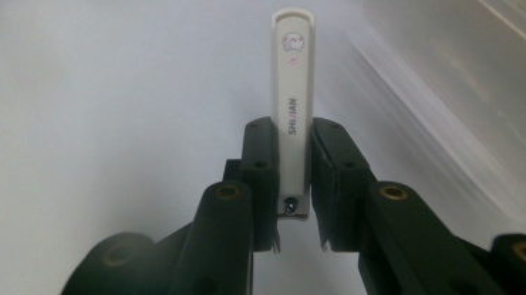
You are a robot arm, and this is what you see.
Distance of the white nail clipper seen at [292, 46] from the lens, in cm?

That's 8.3 centimeters.

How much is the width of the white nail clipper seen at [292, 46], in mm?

Something like 11 millimeters.

